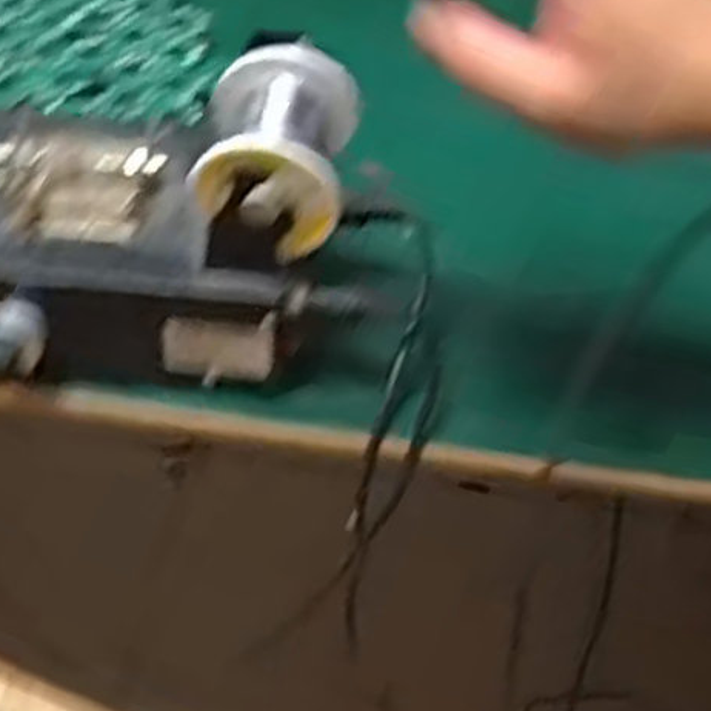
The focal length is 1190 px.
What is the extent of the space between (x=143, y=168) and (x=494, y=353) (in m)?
0.195

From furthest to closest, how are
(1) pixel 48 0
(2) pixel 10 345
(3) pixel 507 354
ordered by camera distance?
(1) pixel 48 0 > (3) pixel 507 354 > (2) pixel 10 345

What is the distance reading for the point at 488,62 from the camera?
0.426m

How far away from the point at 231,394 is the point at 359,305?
0.078m

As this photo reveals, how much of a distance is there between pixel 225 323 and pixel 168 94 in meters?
0.233

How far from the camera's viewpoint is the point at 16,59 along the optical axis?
72.2 cm

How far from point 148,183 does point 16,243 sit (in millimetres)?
71

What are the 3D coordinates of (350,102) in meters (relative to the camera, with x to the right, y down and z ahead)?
(-0.003, -0.113, 0.541)

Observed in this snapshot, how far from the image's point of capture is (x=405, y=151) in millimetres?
789

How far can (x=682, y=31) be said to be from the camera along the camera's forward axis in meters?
0.428

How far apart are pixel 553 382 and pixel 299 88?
20.3 cm

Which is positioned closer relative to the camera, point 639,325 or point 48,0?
point 639,325

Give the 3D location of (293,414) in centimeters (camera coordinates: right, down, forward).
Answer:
(-3.1, 2.9, 58.5)

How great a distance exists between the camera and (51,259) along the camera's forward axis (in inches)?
21.24

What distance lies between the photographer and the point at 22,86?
701 mm

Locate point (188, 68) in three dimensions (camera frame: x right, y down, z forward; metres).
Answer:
(-0.104, -0.177, 0.734)

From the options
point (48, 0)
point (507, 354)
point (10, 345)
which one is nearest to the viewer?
point (10, 345)

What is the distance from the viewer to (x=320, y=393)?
0.593 meters

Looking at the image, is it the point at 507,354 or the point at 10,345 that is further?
the point at 507,354

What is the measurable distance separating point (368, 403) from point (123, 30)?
32.2 cm

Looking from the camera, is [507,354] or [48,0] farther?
[48,0]

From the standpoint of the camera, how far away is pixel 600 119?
0.437 meters

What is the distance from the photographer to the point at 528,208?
2.406 feet
